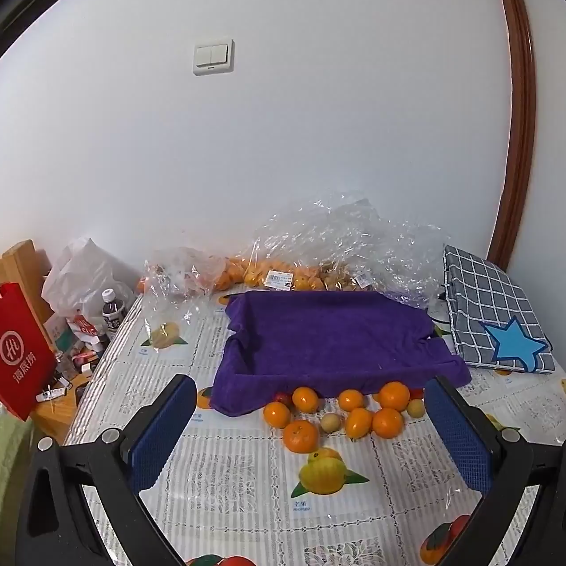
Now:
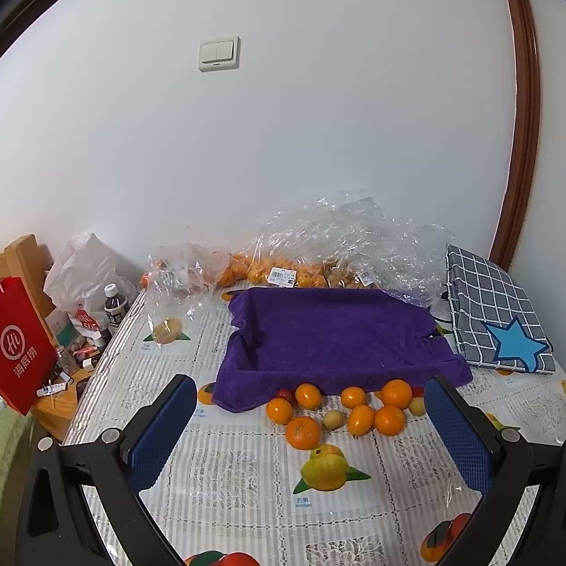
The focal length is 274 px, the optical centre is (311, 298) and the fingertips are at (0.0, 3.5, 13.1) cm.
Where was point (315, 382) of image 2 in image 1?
[312, 385]
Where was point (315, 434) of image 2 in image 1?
[313, 437]
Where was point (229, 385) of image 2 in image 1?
[226, 389]
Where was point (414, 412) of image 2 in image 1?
[413, 414]
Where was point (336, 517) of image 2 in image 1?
[335, 521]
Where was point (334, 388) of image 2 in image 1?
[331, 391]
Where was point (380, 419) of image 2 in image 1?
[377, 422]
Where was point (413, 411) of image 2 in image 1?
[411, 413]
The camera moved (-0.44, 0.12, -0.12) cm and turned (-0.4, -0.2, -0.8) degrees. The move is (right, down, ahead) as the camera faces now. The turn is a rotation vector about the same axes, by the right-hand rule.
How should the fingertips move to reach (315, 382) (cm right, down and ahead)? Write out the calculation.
Match in image 1: (312, 385)
Lens distortion: small
Corrected for the turn = (312, 385) rotated by (0.4, 0.2, 0.8) degrees = (312, 383)
Parallax in x = 312 - 315 = -3 px, too small to triangulate
Depth ≈ 34.9 cm
Right of the camera ≈ 0.6 cm
Down from the camera ≈ 11.0 cm
From the fingertips = (right, down, depth) - fingertips = (0.6, 11.0, 34.9) - (0.0, 3.5, 13.1) = (0.6, 7.5, 21.8) cm
Between the fingers? no
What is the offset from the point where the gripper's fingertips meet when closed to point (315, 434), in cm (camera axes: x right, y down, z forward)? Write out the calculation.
Match in image 1: (313, 437)
Lens distortion: too large to triangulate
Depth ≈ 28.2 cm
Right of the camera ≈ 0.5 cm
Down from the camera ≈ 15.3 cm
From the fingertips = (right, down, depth) - fingertips = (0.5, 15.3, 28.2) - (0.0, 3.5, 13.1) = (0.5, 11.8, 15.1) cm
Between the fingers? no
